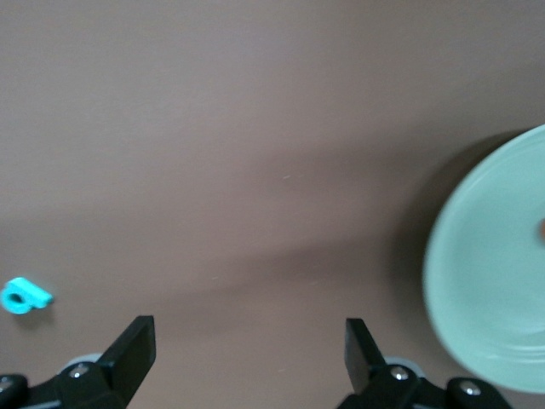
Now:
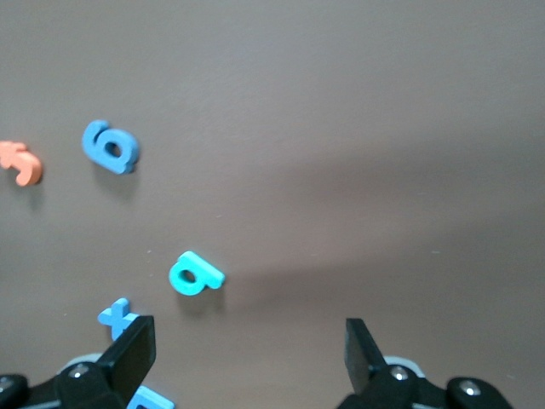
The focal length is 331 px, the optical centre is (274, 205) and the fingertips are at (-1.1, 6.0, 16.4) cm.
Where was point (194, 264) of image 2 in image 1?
[20, 289]
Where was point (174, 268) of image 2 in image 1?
[3, 293]
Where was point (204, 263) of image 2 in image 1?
[30, 287]
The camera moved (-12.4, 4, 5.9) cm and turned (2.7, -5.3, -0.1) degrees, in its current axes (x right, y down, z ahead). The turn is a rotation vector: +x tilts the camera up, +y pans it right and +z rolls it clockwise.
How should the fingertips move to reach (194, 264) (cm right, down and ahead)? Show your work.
In image 1: (20, 289)
Lens distortion: small
Without the rotation = (20, 289) rotated by (-2.7, 5.3, 0.1) degrees = (63, 300)
Parallax in x = 63 - 194 = -131 px
Pixels from centre = 63 - 274 = -211 px
Depth = (focal length * move right - pixels from centre * move ahead) / parallax = (331 * (-12.4) - (-211) * 5.9) / (-131) = (-4104.4 - (-1244.9)) / (-131) = -2859.5 / (-131) = 21.8 cm
Right of the camera = (x - centre x) * depth / focal length = (194 - 274) * 21.8 / 331 = -5.3 cm
Down from the camera = (y - centre y) * depth / focal length = (264 - 205) * 21.8 / 331 = 3.9 cm
Offset = (right, down, depth) - fingertips = (-5.3, 3.9, 21.8) - (-1.1, 6.0, 16.4) = (-4.2, -2.1, 5.4) cm
Would closing now pinch that exact spot? no
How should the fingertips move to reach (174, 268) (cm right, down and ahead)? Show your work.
In image 1: (3, 293)
Lens distortion: small
Without the rotation = (3, 293) rotated by (-2.7, 5.3, 0.1) degrees = (47, 303)
Parallax in x = 47 - 174 = -127 px
Pixels from centre = 47 - 274 = -227 px
Depth = (focal length * move right - pixels from centre * move ahead) / parallax = (331 * (-12.4) - (-227) * 5.9) / (-127) = (-4104.4 - (-1339.3)) / (-127) = -2765.1 / (-127) = 21.8 cm
Right of the camera = (x - centre x) * depth / focal length = (174 - 274) * 21.8 / 331 = -6.6 cm
Down from the camera = (y - centre y) * depth / focal length = (268 - 205) * 21.8 / 331 = 4.1 cm
Offset = (right, down, depth) - fingertips = (-6.6, 4.1, 21.8) - (-1.1, 6.0, 16.4) = (-5.5, -1.9, 5.4) cm
Would closing now pinch that exact spot? no
